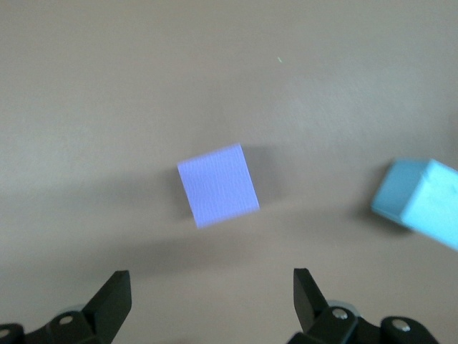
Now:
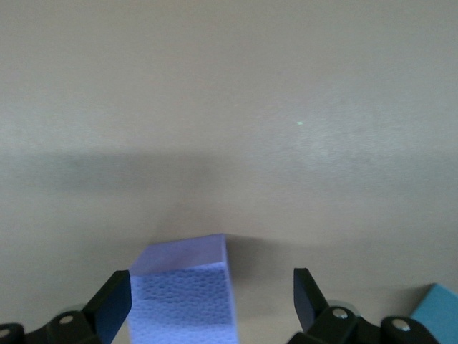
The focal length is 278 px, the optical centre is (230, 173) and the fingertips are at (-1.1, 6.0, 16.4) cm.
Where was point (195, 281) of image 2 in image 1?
[224, 177]
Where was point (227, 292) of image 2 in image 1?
[250, 184]
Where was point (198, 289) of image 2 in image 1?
[228, 182]
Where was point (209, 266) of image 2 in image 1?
[233, 167]
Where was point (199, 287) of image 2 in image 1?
[228, 181]
